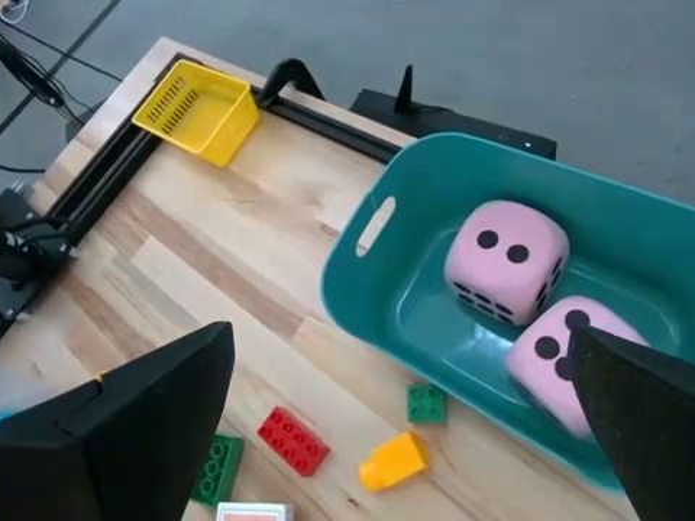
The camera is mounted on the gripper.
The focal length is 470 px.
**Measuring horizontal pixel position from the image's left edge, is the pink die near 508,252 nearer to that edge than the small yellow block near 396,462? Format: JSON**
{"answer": "no"}

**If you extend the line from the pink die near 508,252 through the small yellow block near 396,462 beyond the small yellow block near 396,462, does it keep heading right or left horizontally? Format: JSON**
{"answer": "left"}

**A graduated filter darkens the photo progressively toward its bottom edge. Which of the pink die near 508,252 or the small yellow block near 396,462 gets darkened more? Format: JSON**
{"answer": "the small yellow block"}

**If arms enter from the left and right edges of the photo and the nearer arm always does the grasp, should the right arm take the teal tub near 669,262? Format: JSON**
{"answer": "yes"}

